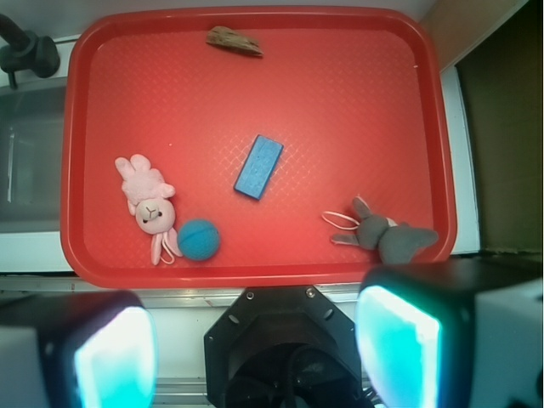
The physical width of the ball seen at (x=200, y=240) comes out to 4 cm.
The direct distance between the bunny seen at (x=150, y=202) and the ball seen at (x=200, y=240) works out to 6 cm.
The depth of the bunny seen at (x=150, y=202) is 26 cm.
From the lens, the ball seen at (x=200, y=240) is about 25 cm away.
